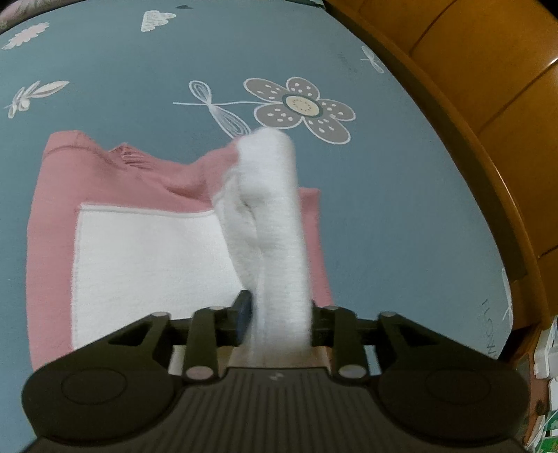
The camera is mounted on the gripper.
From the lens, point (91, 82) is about 232 mm away.
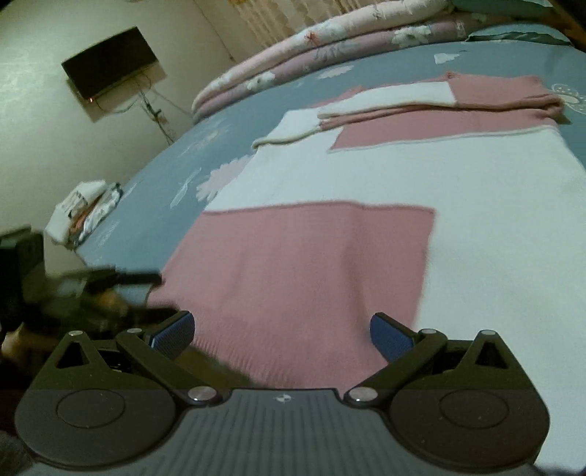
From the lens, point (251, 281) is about 230 mm away.
